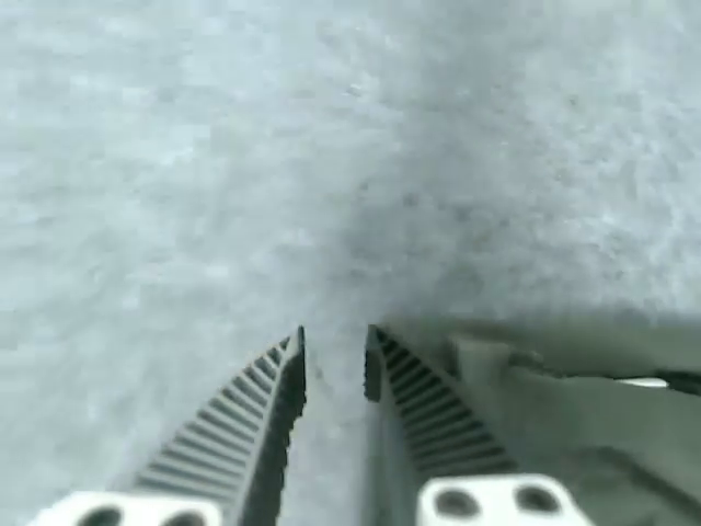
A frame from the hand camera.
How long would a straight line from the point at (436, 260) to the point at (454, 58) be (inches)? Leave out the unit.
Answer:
3.0
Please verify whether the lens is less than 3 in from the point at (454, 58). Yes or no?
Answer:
no
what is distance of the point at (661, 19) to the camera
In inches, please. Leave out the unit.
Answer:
7.5
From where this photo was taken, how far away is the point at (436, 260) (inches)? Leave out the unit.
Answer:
7.1
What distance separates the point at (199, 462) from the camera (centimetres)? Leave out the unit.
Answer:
8.4
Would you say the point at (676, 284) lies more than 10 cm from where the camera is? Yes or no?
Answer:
yes
